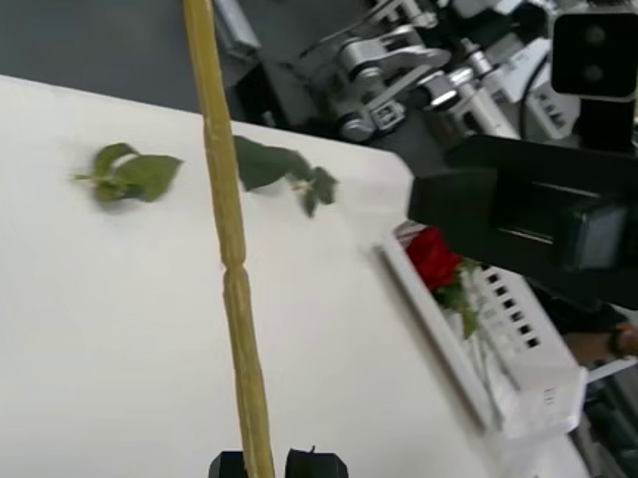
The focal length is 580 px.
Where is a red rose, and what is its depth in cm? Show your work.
Location: (432, 261)
Edges: (414, 239), (451, 280)
Size in the image = √((451 - 414)² + (280 - 239)²) = 55 px
Physical size ≈ 8.2 cm
Depth = focal length × physical size / size in the image = 580 × 8.2 / 55 = 86.5 cm
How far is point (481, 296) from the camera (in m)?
1.029
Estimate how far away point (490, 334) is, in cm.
101.7
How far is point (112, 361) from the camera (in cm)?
41.1
